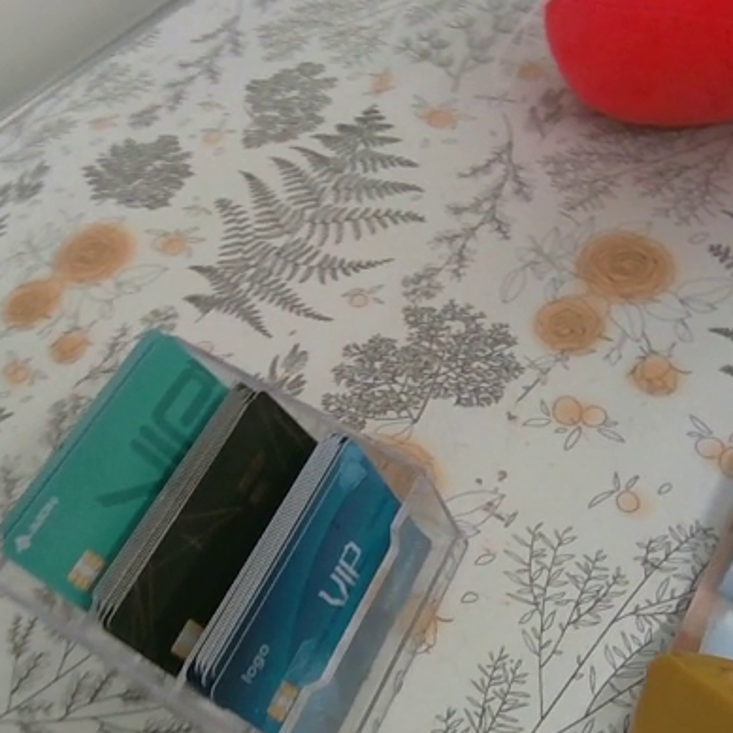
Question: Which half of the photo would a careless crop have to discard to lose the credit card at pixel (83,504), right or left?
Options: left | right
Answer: left

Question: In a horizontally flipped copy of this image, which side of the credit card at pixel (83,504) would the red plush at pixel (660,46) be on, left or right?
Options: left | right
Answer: left

